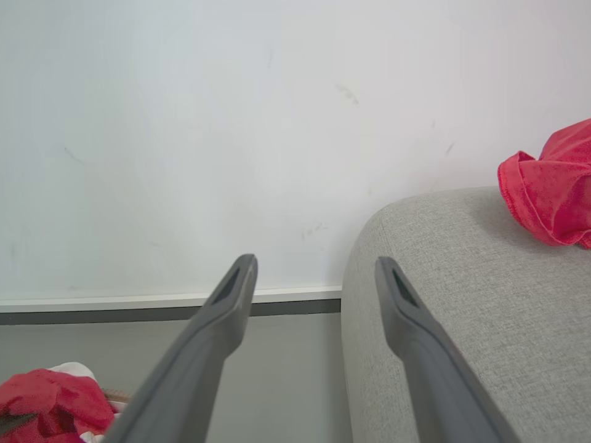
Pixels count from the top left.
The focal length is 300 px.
From this vantage point, how far off is the point at 570,328? ~15.6cm.
Need depth of the point at 217,112 from the camera. ~45.1cm.
Pick the nearer of the point at 50,240 and the point at 87,77. The point at 87,77.
Compute the depth of the point at 574,98 in camera coordinates. ~41.1cm.
